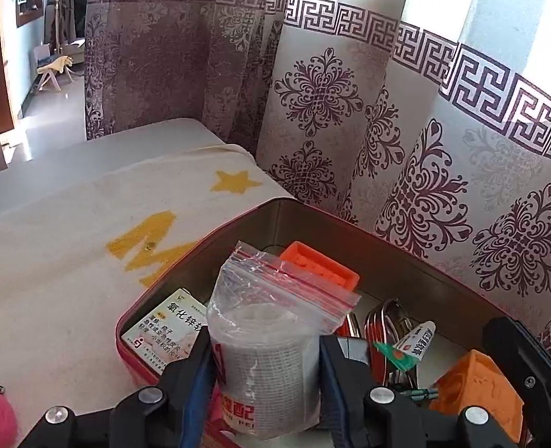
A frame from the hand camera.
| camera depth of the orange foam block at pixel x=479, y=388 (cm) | 15.0 |
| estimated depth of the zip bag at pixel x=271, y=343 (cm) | 8.7 |
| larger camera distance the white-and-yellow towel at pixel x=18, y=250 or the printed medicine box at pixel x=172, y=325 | white-and-yellow towel |
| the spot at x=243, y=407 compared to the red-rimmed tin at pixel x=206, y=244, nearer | spot at x=243, y=407 |
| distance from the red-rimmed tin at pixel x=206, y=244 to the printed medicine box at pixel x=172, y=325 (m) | 0.063 |
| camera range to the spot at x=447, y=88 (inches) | 8.3 |
